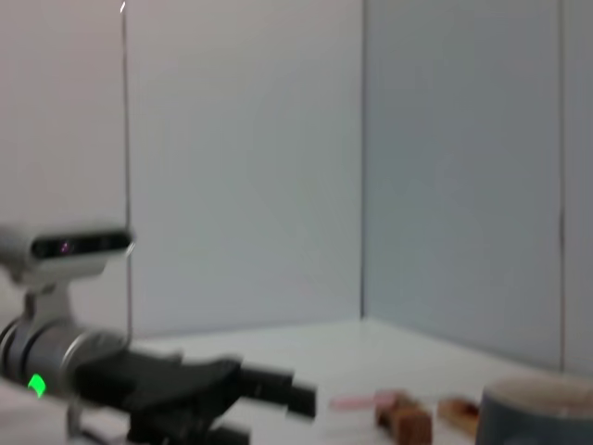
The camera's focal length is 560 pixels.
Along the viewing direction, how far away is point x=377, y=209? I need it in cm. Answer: I'd say 97.8 cm.
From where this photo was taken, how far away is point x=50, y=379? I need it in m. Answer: It's about 0.379 m away.
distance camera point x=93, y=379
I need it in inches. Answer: About 14.3 in.
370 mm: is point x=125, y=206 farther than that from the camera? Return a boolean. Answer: true
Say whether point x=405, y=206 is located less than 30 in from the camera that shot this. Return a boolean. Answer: false
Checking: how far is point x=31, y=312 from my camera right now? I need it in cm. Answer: Point x=31, y=312 sits about 41.5 cm away.
